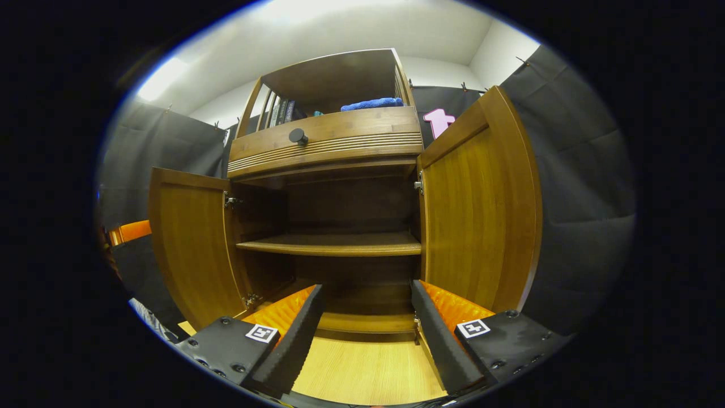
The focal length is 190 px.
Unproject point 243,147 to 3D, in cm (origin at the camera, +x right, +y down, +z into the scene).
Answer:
(-36.4, -21.1, 43.1)

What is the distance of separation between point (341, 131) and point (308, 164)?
0.119m

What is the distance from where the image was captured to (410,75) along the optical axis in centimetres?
104.4

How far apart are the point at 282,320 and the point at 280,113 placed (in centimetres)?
85.2

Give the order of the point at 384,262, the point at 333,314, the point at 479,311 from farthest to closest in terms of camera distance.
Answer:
the point at 384,262
the point at 333,314
the point at 479,311

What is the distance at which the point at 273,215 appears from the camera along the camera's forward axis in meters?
0.687

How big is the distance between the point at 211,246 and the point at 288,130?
41.6cm

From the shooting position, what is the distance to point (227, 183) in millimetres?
430

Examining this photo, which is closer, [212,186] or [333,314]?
[212,186]

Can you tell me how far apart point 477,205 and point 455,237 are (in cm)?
8.1

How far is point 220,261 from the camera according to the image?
369 millimetres

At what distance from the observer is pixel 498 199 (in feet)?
0.414

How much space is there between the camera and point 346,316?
0.491 meters

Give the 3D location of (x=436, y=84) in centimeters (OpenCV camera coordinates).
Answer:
(56.2, -108.3, 99.9)

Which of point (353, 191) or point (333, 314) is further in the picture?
point (353, 191)

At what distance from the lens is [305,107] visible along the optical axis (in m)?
0.814

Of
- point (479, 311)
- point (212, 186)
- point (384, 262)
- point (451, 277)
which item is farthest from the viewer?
point (384, 262)

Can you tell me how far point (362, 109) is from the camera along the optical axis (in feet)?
1.295

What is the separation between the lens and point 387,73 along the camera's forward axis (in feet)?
1.852

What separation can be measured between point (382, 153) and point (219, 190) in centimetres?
46.3

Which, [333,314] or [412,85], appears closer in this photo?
[333,314]

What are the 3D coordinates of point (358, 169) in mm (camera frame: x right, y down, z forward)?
(-14, -114, 454)

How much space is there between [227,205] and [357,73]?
77.4 centimetres
